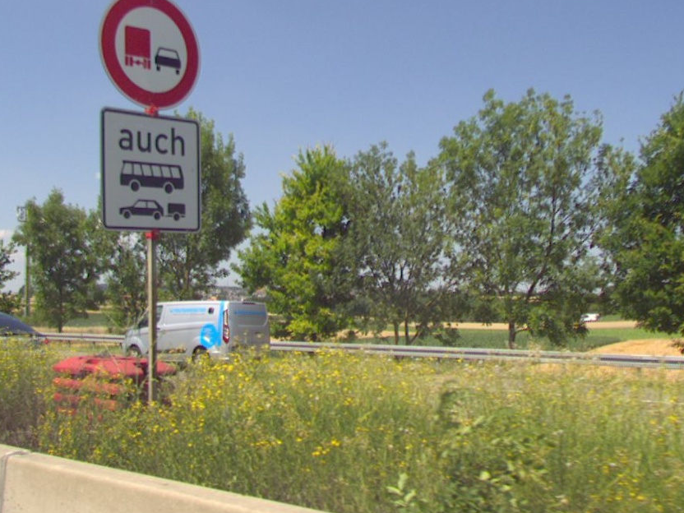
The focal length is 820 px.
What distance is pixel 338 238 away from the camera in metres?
33.8

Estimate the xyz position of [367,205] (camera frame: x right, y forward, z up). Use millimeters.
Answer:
(878, 30197, 1801)

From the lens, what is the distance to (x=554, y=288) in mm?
26513

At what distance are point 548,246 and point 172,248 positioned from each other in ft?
55.3

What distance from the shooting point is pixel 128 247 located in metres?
40.2

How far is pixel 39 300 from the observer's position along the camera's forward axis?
43808 millimetres

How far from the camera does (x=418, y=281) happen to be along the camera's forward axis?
28.8m

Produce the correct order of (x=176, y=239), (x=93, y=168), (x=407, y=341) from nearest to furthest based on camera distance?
1. (x=93, y=168)
2. (x=407, y=341)
3. (x=176, y=239)

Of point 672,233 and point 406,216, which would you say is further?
point 406,216

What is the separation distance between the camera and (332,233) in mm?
32895

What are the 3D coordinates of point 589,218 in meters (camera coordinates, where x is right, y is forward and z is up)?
(7.37, 25.04, 1.08)

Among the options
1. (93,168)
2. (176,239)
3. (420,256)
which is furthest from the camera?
(176,239)

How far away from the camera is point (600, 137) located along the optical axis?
25267 mm

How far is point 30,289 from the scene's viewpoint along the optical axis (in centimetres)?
4475

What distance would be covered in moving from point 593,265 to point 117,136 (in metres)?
21.2

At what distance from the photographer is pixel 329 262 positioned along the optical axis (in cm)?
3075

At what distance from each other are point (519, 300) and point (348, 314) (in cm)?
704

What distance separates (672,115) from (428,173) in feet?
27.2

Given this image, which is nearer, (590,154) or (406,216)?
(590,154)

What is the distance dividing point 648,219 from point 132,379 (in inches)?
815

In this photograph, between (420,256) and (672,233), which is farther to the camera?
(420,256)

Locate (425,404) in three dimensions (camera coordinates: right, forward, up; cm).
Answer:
(149, 1471, -259)

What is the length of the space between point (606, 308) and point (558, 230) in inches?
110
